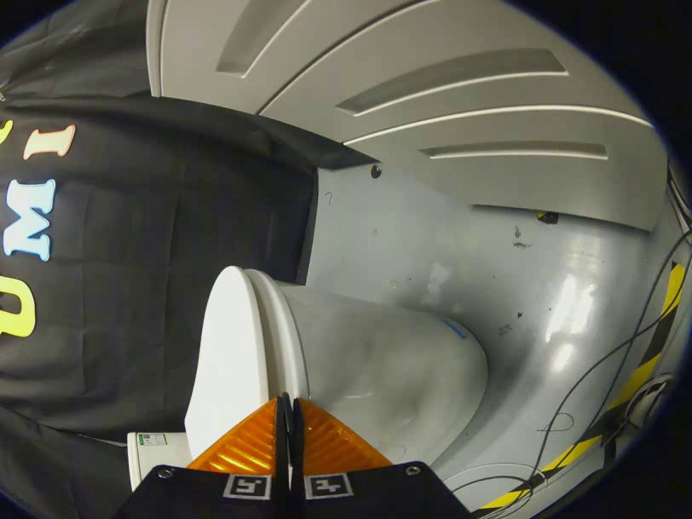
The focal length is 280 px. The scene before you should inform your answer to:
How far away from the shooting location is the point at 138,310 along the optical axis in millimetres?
796

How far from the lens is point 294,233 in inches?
43.94

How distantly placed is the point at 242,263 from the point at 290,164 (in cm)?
50.5

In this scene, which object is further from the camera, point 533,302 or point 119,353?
point 119,353

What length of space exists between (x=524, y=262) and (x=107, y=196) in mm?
1188

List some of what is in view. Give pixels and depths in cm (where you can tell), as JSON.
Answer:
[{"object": "small white box", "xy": [153, 458], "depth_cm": 27.5}, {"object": "shiny grey floor", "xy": [507, 266], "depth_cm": 39.0}, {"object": "toilet", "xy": [371, 366]}, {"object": "seat", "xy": [279, 332]}]

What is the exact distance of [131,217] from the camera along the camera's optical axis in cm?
76.8

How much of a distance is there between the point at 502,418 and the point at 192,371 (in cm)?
107.8

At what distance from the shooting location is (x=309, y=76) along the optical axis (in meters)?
0.183

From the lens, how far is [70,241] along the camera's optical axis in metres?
0.636

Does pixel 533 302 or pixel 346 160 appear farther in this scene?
pixel 346 160

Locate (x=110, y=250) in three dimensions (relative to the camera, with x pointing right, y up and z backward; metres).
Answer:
(-0.819, 0.060, -0.731)

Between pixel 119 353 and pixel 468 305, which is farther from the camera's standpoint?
pixel 119 353

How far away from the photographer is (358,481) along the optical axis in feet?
0.187

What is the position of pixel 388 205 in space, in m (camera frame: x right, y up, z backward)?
(0.102, 0.145, -0.647)

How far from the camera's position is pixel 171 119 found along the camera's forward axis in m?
0.751

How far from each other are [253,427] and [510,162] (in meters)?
0.309

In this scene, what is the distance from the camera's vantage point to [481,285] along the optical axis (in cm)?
42.3
